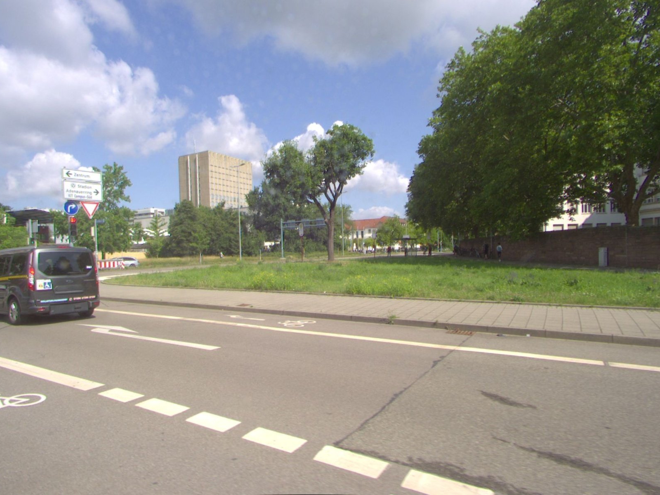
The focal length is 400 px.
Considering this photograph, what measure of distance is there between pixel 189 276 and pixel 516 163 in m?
21.2

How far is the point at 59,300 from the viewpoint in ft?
30.4

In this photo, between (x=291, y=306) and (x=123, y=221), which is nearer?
(x=291, y=306)

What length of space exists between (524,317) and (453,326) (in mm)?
1765

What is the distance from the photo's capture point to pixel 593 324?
27.1 feet

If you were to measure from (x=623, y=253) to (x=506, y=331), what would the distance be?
21241 mm

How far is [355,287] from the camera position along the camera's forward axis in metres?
13.0

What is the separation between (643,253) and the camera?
23.1 meters

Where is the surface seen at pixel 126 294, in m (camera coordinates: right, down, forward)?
(-7.70, 1.71, 14.83)

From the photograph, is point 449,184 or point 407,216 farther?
point 407,216

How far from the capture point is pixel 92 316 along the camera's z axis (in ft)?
33.8

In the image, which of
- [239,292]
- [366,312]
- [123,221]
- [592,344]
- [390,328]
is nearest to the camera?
[592,344]

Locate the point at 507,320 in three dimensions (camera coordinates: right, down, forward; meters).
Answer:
(3.75, 1.49, 8.82)

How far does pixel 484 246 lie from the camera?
41912mm

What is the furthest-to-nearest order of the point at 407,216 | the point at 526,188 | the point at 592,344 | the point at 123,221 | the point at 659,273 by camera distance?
1. the point at 407,216
2. the point at 123,221
3. the point at 526,188
4. the point at 659,273
5. the point at 592,344

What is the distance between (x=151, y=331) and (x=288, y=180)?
2452 centimetres

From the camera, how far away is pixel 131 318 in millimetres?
9972

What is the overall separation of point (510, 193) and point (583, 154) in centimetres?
614

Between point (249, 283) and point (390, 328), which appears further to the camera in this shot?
point (249, 283)

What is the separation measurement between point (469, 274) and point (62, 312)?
17372 millimetres

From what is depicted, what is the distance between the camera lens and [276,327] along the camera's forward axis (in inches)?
349

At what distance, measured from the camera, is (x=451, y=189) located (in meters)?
41.5

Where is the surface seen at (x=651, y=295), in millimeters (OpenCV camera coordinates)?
(8532, 1229, 11309)
